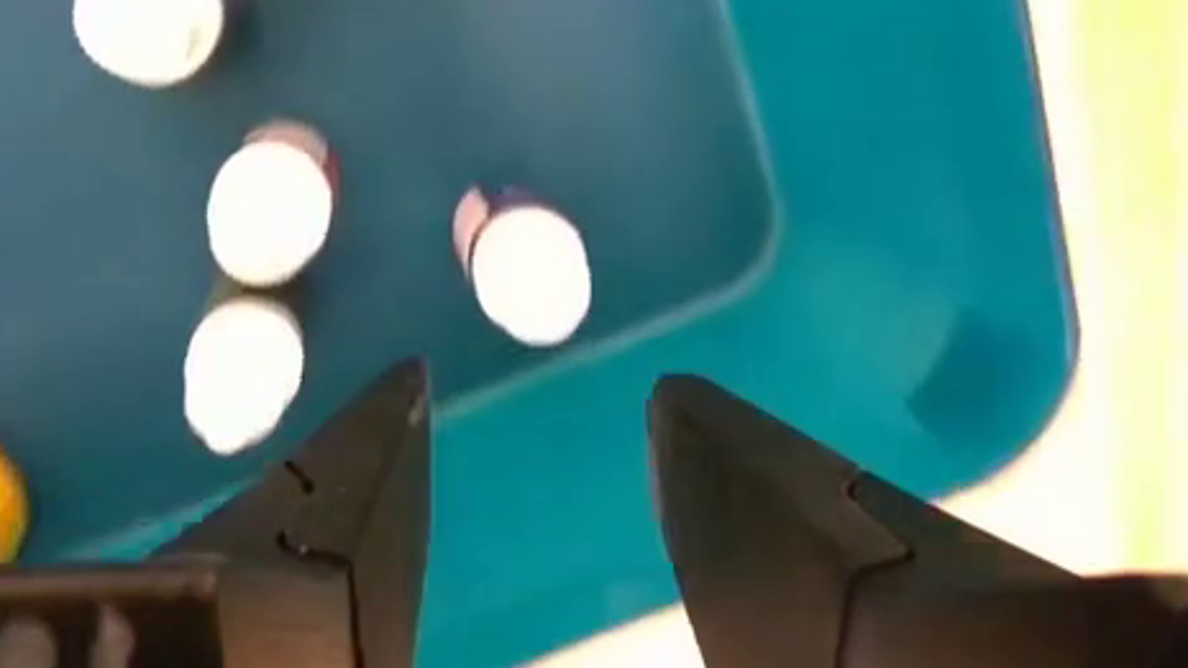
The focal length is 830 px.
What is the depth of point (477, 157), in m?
0.16
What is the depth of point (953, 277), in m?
0.12
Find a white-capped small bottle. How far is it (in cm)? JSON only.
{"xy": [528, 267], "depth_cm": 12.7}
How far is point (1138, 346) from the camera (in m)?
0.19
